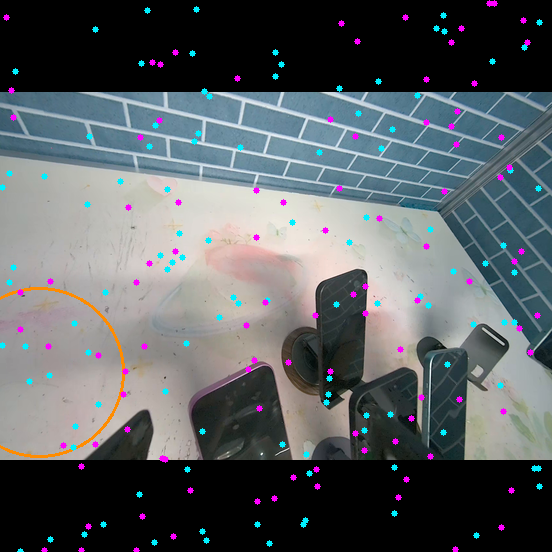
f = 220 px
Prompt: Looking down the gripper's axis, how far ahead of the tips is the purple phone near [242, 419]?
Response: It's 0.048m.

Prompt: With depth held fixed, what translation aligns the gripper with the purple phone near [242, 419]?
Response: I'd say 0.011m left and 0.069m down.

